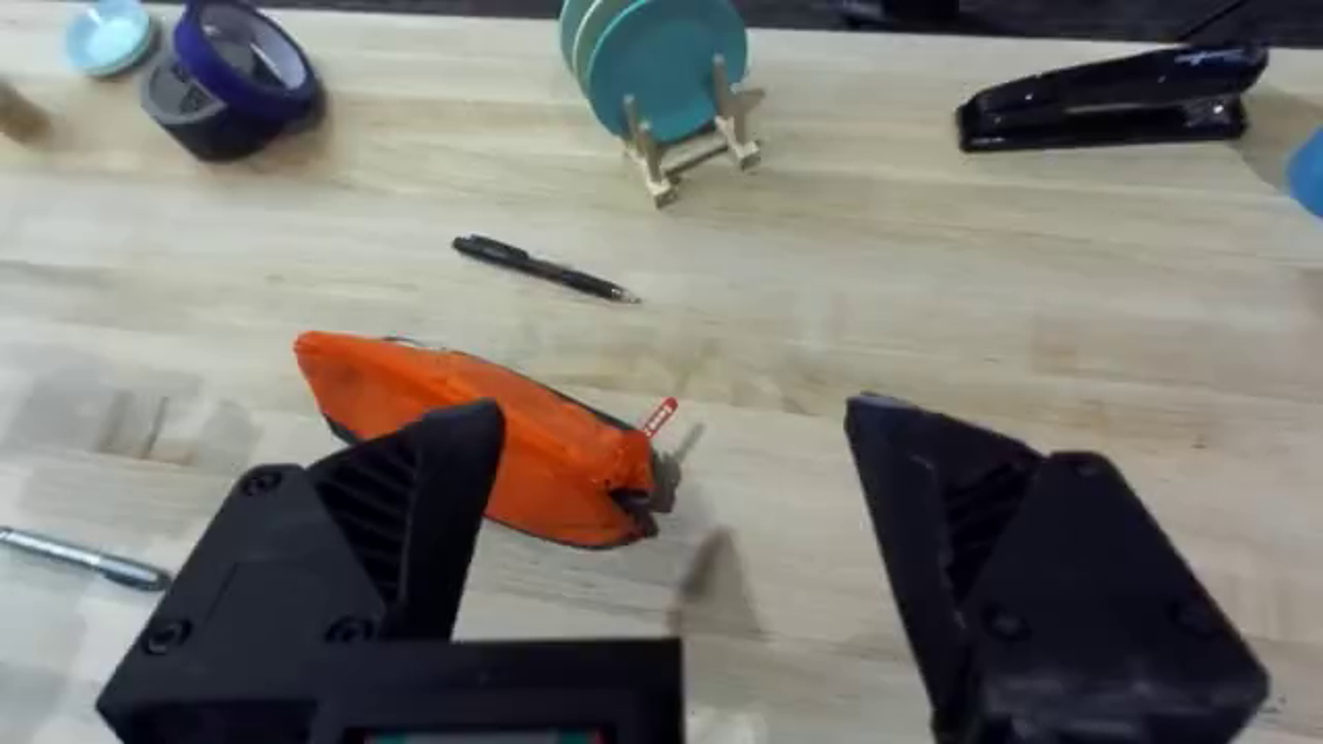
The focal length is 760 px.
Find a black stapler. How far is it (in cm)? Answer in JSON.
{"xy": [1115, 94], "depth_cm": 48.5}
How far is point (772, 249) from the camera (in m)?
0.520
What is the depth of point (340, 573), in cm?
12.1
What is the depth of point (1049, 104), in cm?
49.5
